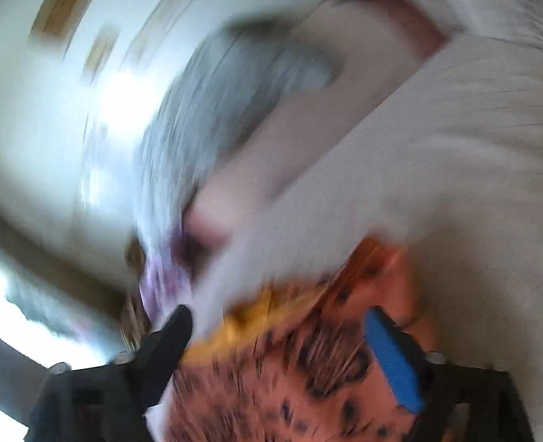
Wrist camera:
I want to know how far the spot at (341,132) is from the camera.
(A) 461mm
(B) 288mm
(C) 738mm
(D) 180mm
(A) 461mm
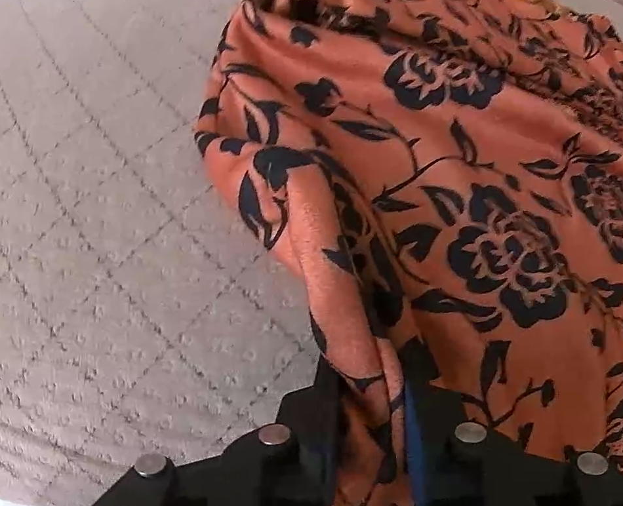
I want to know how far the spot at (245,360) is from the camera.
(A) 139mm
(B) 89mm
(A) 139mm
